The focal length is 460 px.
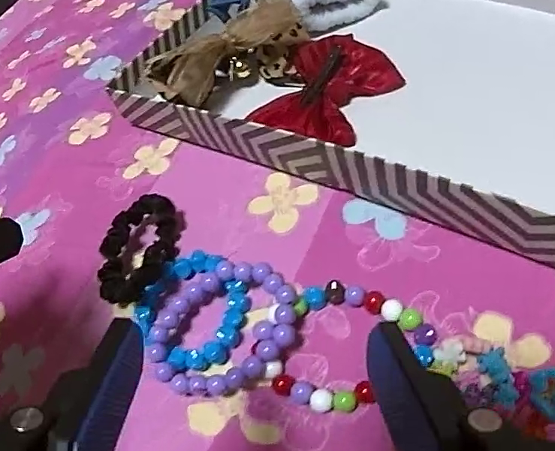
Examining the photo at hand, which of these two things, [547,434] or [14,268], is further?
[14,268]

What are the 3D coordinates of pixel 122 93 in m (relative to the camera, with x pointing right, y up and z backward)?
(-0.105, 0.090, -0.293)

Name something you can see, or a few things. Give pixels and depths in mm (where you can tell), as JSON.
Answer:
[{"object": "red bow", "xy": [332, 88], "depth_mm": 270}, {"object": "black scrunchie", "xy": [140, 249]}, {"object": "striped shallow box", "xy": [347, 166], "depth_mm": 216}, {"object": "multicoloured bead string", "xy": [369, 298]}]

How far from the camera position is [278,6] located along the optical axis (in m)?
0.29

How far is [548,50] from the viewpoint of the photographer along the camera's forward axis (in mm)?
260

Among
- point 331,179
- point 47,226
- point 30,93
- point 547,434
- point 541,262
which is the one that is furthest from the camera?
point 30,93

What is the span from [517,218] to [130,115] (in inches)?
10.37

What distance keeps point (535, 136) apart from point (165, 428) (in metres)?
0.24

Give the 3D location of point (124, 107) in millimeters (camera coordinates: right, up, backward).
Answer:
(-110, 85, -310)

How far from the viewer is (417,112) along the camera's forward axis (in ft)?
0.85

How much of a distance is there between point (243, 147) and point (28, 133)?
24.9 cm

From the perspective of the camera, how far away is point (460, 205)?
0.19 m

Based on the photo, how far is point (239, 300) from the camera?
0.696ft

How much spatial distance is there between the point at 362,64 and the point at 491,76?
0.09m

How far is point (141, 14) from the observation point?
470 mm

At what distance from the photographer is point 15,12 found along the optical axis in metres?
0.66

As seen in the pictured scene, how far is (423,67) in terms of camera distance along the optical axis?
0.28 metres

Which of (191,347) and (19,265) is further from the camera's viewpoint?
(19,265)
